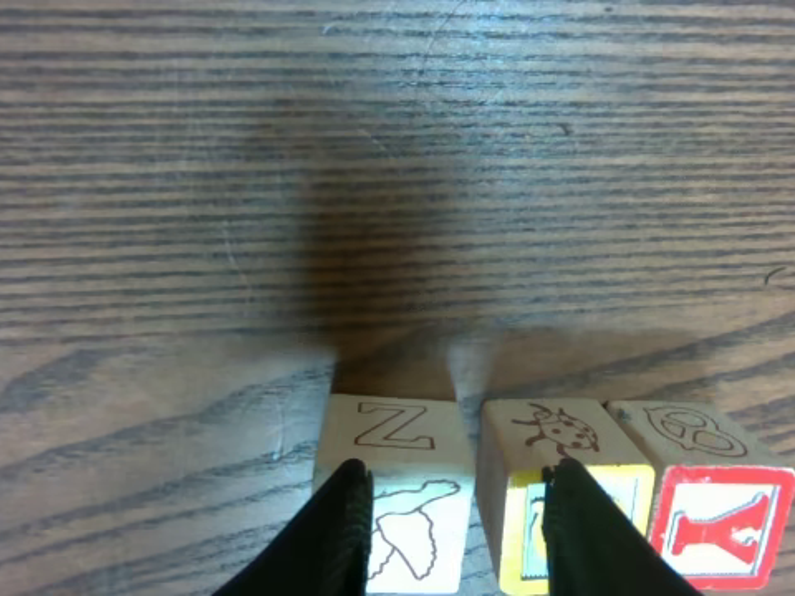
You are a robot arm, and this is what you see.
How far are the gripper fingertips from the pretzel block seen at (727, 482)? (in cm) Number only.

5.8

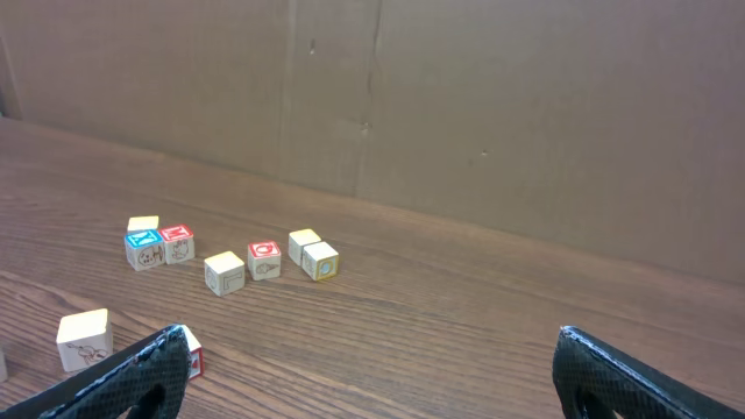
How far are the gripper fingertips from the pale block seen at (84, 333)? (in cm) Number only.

29.1

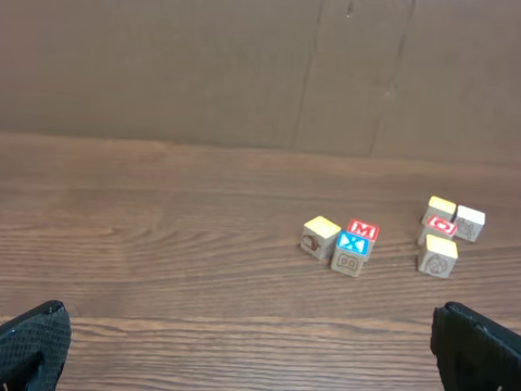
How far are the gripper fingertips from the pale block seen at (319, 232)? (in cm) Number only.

28.7

